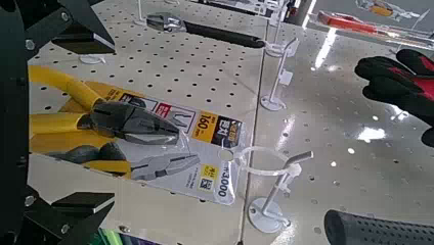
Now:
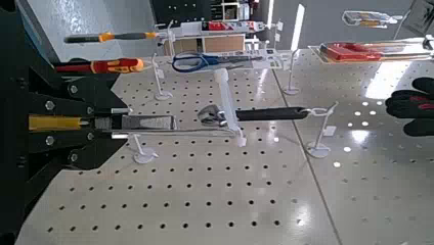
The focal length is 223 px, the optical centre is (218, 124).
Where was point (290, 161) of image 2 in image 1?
[237, 104]
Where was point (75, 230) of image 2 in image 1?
out of view
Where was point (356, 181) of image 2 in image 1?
[297, 138]
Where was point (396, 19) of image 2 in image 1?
[411, 16]
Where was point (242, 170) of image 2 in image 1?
[182, 96]
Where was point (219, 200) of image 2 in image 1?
hidden
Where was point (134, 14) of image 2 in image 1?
out of view
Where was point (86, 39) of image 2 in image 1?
out of view
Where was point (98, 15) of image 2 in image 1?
out of view
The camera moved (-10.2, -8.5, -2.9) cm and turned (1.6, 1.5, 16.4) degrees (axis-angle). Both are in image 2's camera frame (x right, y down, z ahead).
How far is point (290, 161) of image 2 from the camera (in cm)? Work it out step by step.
Match in image 1: (237, 104)
Lens distortion: small
With the camera's turn undone = (237, 104) rotated by (-1.6, -1.5, -16.4) degrees = (226, 107)
Shift in x = 226 - 290 = -64 px
Pixels from centre = 226 - 218 = 8 px
Depth = (focal length * move right - pixels from centre * move ahead) / shift = (223 * (-10.2) - 8 * (-2.9)) / (-64) = (-2274.6 - (-23.2)) / (-64) = -2251.4 / (-64) = 35.2 cm
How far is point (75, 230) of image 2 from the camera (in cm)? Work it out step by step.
Match in image 1: out of view, so can't triangulate
Depth ≈ 27.8 cm
